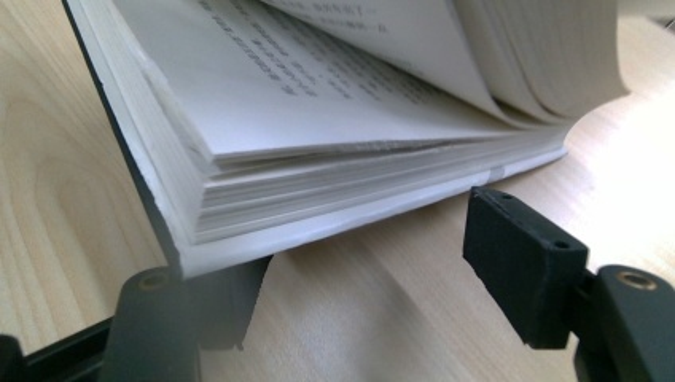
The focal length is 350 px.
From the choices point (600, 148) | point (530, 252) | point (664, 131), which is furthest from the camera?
point (664, 131)

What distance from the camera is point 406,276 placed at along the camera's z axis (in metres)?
0.13

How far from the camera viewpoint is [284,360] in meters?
0.11

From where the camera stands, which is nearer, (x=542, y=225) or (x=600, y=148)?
(x=542, y=225)

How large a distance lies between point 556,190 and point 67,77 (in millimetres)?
244

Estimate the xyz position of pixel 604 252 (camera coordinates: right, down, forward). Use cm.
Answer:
(12.6, 2.9, 16.2)

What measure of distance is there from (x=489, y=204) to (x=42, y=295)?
0.13m

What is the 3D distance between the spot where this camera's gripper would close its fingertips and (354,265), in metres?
0.03

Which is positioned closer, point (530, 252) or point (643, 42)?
point (530, 252)

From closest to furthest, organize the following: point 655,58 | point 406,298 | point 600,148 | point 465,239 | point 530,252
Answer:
1. point 530,252
2. point 465,239
3. point 406,298
4. point 600,148
5. point 655,58

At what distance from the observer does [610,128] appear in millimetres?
227

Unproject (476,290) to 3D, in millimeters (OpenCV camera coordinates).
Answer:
(55, 39, 136)

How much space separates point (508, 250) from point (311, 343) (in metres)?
0.07

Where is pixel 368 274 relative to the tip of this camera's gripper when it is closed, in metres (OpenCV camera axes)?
(0.003, 0.025, 0.018)

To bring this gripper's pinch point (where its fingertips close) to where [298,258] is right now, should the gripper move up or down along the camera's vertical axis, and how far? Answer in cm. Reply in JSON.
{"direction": "down", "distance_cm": 1.9}

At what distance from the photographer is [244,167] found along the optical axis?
73 millimetres

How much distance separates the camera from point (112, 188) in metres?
0.13

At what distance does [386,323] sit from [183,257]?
80 mm

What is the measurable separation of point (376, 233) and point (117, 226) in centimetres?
9.6

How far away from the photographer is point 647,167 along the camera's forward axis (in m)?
0.21

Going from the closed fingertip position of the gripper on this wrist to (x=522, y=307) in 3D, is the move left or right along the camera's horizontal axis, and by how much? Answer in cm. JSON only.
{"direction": "right", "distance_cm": 3.2}

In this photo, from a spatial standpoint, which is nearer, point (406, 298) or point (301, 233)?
point (301, 233)

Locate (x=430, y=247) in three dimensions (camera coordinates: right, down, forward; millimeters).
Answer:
(39, 24, 143)

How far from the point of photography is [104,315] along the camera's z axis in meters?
0.10

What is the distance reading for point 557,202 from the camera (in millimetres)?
175

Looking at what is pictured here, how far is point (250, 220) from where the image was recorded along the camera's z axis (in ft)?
0.27

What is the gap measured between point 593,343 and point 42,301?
0.461ft
